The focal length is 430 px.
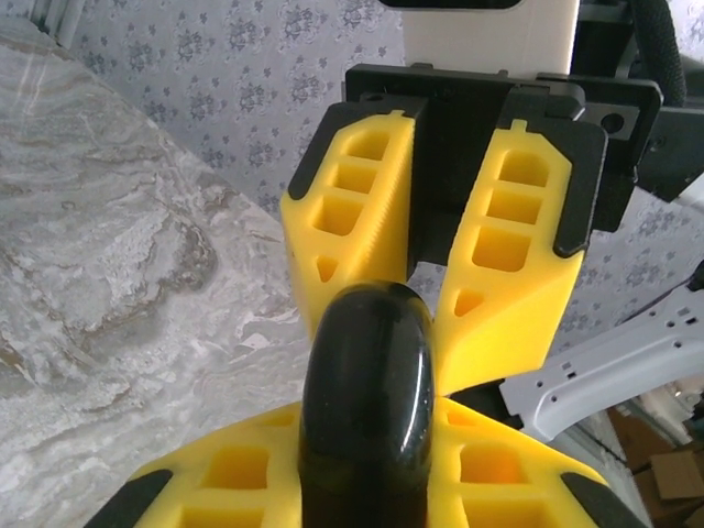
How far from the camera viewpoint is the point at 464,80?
4.91 inches

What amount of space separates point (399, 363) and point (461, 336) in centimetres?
2.4

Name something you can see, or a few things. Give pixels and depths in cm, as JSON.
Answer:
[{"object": "case", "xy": [366, 397], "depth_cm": 5.9}]

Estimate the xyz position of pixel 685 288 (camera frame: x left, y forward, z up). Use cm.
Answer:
(-28.4, 36.9, -2.1)

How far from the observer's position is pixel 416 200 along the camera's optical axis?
14.5 centimetres

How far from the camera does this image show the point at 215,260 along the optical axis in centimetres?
51.6

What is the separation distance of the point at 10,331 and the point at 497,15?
38.2 centimetres

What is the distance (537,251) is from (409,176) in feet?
0.142

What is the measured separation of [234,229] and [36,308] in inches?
10.52

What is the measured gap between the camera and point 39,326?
33.8 centimetres

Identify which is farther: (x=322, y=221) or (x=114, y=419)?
(x=114, y=419)

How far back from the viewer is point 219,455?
6.8 cm

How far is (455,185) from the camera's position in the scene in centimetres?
14.5

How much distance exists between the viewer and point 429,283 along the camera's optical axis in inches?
29.51

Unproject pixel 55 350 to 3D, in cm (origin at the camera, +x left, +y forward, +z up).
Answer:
(23.6, 33.4, -6.7)

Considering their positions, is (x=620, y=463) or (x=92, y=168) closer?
(x=92, y=168)

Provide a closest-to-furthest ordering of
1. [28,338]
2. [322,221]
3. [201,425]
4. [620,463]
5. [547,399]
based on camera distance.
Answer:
1. [322,221]
2. [28,338]
3. [201,425]
4. [547,399]
5. [620,463]

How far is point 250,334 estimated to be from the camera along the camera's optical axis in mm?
474
